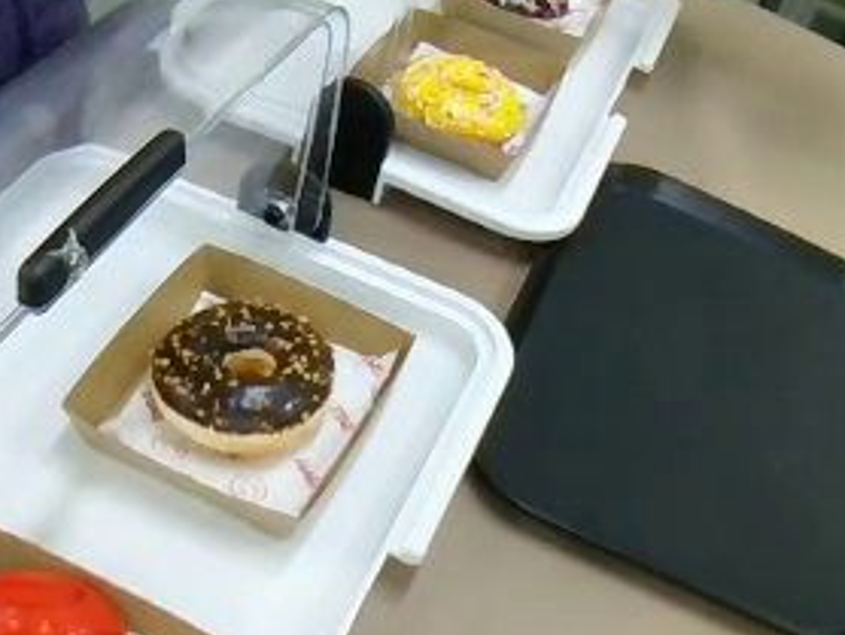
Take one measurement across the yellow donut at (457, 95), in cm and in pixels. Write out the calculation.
Real size ~ 9.1 cm
Edge pixels: (398, 77), (523, 113)
Size in the image = sqrt((523 - 398)**2 + (113 - 77)**2) = 130 px
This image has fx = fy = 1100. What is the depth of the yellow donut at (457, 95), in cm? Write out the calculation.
Distance = focal length * real size / size in the image = 1100 * 9.1 / 130 = 77.0 cm
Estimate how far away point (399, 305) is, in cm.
61.9
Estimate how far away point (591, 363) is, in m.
0.638
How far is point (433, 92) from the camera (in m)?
0.734
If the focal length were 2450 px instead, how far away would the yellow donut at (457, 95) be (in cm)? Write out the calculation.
Distance = focal length * real size / size in the image = 2450 * 9.1 / 130 = 171.5 cm
